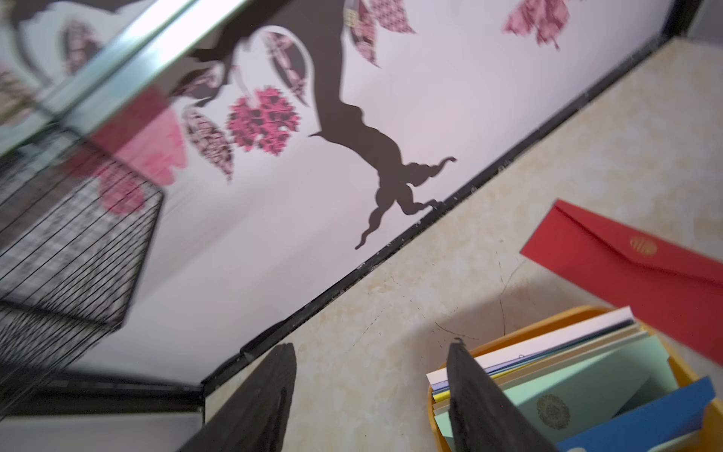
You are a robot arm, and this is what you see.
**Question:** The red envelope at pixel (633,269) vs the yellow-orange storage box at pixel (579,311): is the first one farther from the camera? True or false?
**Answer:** True.

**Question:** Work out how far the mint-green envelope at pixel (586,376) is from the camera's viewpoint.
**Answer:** Roughly 239 mm.

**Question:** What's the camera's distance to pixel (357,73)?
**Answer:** Roughly 322 mm.

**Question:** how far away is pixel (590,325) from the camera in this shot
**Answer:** Roughly 262 mm.

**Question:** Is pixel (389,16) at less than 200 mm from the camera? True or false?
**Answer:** False.

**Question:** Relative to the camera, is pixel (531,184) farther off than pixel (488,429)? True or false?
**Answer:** True.

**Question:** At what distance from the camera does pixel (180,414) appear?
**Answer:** Roughly 507 mm.

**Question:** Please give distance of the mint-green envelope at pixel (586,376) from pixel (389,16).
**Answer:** Roughly 411 mm.

